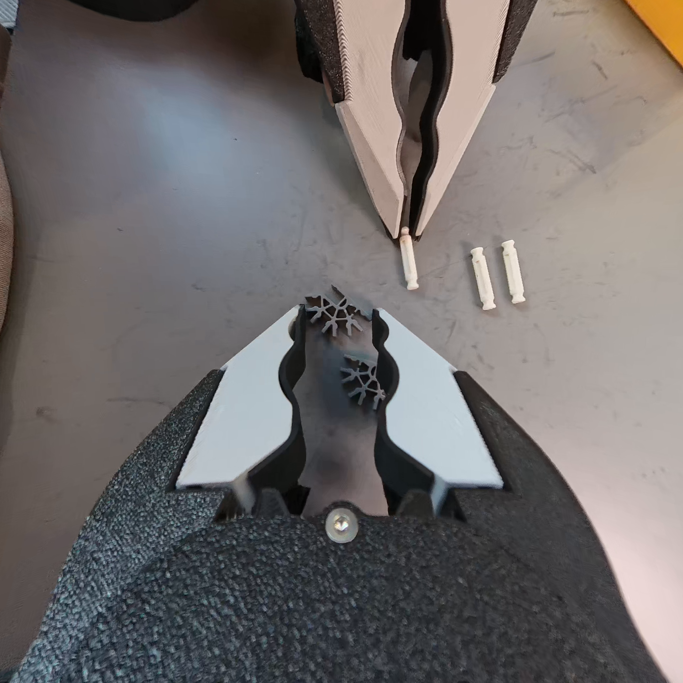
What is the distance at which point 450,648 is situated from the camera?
0.04m

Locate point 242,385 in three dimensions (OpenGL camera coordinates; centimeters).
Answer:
(-3.1, -1.4, -8.8)

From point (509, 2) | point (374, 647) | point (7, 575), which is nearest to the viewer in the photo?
point (374, 647)

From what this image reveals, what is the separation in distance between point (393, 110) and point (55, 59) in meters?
0.21

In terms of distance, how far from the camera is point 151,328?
156mm

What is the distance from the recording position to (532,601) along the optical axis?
43 mm

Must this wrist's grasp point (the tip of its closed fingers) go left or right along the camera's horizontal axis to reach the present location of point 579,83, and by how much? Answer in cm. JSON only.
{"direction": "right", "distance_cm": 13.7}

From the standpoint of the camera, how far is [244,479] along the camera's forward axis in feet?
0.21

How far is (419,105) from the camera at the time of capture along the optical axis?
0.474 ft

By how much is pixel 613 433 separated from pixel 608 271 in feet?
0.28

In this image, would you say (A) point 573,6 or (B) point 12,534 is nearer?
(B) point 12,534

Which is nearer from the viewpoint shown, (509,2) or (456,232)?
(509,2)

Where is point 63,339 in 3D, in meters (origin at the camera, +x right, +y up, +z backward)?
(-0.151, 0.001, -0.155)

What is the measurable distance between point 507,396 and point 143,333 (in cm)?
19.7

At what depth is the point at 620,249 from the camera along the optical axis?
0.16m

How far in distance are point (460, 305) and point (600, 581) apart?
0.12 meters

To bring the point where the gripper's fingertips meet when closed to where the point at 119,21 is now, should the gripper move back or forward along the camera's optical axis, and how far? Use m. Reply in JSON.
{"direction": "forward", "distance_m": 0.019}

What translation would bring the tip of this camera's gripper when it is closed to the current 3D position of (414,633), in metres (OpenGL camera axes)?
(0.010, -0.055, 0.112)

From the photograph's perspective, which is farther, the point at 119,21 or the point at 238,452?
the point at 119,21

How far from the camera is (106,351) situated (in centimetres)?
15.5

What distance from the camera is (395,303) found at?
155mm

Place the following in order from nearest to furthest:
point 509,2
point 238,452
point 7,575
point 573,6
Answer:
1. point 238,452
2. point 509,2
3. point 7,575
4. point 573,6

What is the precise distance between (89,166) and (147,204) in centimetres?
4.1

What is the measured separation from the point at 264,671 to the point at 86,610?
1.22 inches

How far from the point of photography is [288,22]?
170 mm

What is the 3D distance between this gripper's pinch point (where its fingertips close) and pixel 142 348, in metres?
0.11

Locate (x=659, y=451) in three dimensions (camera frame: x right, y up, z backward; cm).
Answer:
(16.2, -5.6, -14.6)
